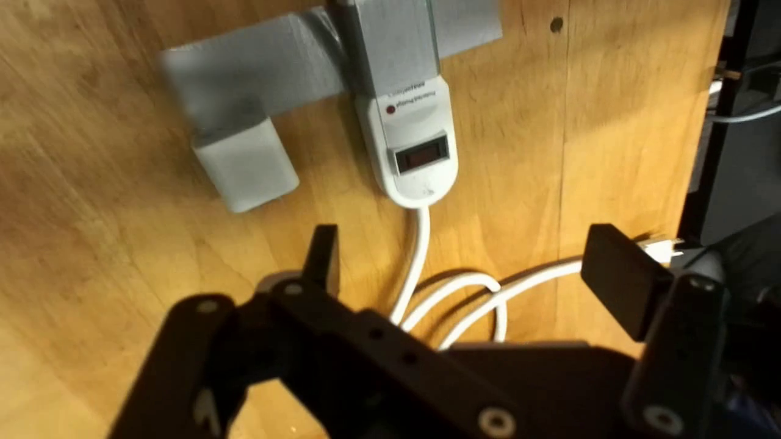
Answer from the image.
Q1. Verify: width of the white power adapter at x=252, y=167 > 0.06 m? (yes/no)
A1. no

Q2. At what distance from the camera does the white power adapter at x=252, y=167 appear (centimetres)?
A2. It's about 23.3 cm away.

